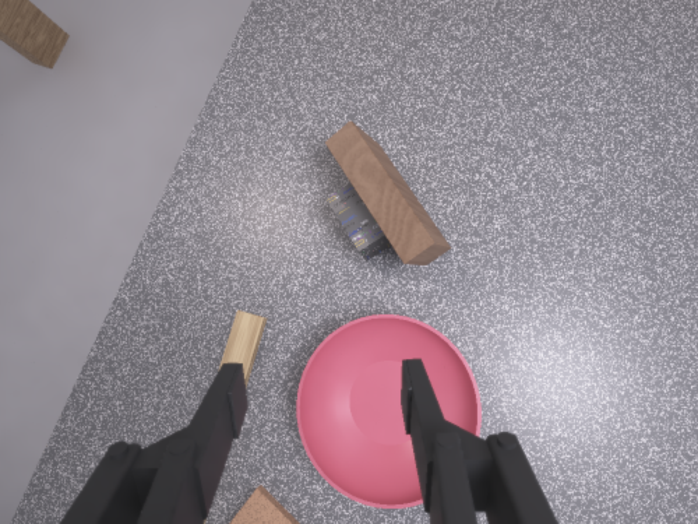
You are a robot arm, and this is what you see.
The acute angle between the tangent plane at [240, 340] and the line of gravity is 90 degrees.
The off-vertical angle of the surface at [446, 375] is 57 degrees.
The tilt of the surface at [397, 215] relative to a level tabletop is 16 degrees.
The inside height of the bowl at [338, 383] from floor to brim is 0.037 metres.
